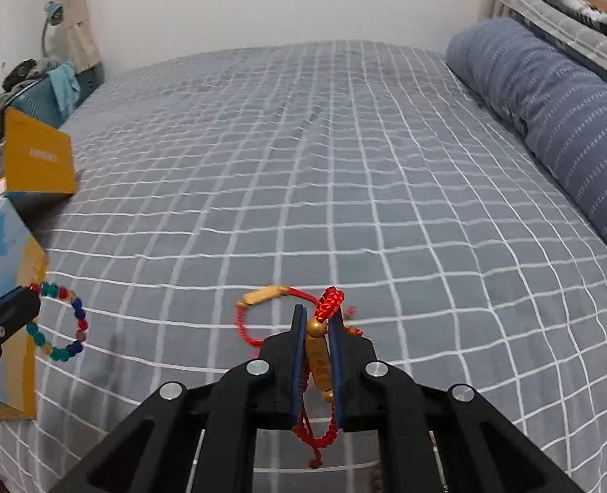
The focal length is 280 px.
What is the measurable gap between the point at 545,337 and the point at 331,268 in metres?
0.22

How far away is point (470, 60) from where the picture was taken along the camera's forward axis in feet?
1.81

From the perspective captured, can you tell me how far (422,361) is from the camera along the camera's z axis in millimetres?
185

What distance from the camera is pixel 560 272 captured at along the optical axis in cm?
20.9

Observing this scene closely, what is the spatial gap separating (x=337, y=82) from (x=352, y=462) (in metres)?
0.79

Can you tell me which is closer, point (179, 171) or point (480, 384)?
point (480, 384)

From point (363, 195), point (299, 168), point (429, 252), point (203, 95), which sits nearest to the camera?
point (429, 252)

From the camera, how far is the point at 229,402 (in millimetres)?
64

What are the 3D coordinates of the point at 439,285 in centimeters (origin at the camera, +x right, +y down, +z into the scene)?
(12.2, 3.5, 22.7)

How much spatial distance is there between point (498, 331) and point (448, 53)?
0.93m

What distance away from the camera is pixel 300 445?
0.503 feet

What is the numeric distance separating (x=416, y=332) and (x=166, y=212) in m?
0.31

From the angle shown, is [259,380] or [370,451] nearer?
[259,380]

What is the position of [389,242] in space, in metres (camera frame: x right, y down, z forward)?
(0.085, -0.004, 0.268)

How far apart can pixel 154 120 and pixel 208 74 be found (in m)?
0.30

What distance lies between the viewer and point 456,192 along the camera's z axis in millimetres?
322

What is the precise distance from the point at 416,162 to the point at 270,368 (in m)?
0.39

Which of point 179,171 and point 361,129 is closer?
point 179,171

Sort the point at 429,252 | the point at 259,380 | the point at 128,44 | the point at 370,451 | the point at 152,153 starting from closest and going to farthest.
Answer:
the point at 259,380
the point at 370,451
the point at 429,252
the point at 152,153
the point at 128,44

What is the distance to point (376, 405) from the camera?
6.7 cm

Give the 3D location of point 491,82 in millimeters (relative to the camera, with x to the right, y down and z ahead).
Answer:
(461, -413, 487)

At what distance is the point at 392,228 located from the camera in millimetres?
281

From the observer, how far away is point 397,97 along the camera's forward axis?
589 millimetres
